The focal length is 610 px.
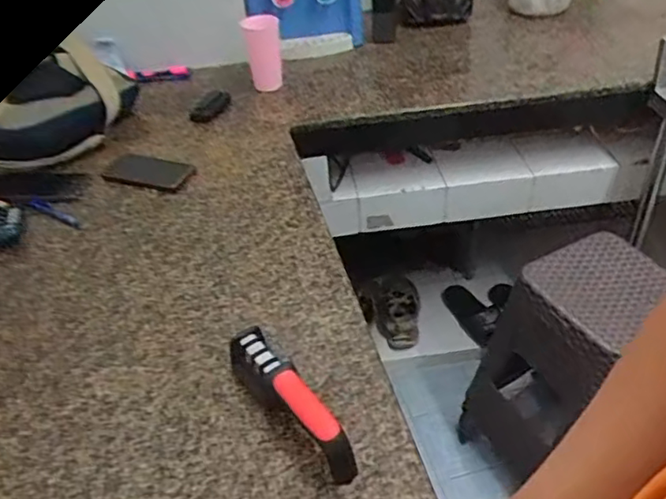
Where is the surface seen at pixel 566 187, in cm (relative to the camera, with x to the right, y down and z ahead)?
(54.1, -14.3, 141.6)

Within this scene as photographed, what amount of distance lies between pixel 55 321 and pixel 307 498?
453 mm

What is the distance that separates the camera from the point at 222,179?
3.615 feet

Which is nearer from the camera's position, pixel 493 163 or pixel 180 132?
pixel 180 132

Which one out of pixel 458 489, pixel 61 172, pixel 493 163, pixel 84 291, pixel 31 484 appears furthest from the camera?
pixel 458 489

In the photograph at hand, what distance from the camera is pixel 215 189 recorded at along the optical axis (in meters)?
1.08

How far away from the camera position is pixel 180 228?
3.262ft

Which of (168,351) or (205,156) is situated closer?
(168,351)

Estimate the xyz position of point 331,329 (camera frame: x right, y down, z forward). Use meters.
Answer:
(-0.002, 0.104, 0.797)

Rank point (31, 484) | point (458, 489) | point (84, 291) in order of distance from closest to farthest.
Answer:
1. point (31, 484)
2. point (84, 291)
3. point (458, 489)

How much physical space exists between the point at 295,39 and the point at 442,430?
1.09 metres

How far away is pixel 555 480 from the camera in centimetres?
42.0

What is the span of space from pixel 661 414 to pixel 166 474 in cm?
48.2

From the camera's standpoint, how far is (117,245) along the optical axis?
96.6 centimetres

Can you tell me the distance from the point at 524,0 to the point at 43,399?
1.28 metres

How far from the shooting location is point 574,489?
409 mm

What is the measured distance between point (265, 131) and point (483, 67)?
49.2cm

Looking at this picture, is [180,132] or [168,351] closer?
[168,351]

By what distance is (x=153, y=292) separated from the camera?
0.88 m

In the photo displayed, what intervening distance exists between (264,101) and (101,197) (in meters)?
0.40

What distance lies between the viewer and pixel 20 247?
984 mm

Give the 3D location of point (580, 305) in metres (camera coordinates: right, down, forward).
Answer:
(0.474, 0.107, 1.174)

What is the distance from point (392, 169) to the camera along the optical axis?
1.38 meters
